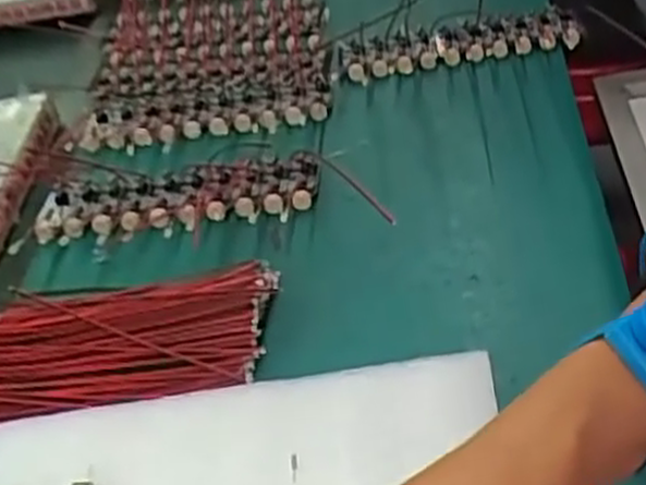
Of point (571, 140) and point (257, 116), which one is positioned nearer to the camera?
point (571, 140)

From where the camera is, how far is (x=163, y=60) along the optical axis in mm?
651

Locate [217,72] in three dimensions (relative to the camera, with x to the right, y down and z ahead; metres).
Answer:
(-0.069, -0.115, 0.625)

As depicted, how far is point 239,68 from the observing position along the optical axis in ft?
2.05

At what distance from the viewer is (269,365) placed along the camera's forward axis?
1.290 feet

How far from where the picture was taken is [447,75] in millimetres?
564

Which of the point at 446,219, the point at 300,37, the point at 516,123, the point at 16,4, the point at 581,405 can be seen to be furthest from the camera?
the point at 16,4

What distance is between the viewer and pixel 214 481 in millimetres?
342

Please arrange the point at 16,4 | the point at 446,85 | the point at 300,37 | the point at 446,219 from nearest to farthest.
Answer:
the point at 446,219 → the point at 446,85 → the point at 300,37 → the point at 16,4

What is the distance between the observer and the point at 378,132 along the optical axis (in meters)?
0.53

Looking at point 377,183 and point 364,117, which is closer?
point 377,183

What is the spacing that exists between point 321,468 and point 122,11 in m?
0.48

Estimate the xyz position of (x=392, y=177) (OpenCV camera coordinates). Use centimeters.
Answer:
(4.0, -3.6, 48.8)

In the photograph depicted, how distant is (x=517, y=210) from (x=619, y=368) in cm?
22.2

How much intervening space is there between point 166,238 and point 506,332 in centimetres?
19.4

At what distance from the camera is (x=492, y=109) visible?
0.52 m

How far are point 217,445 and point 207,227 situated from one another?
15.6 cm

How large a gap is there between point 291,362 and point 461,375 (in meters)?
0.08

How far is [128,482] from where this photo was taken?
13.73 inches

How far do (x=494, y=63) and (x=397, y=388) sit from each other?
0.29 m

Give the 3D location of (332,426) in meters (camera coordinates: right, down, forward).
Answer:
(0.004, 0.075, 0.346)

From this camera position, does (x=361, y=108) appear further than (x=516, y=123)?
Yes

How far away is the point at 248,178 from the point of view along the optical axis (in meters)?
0.51
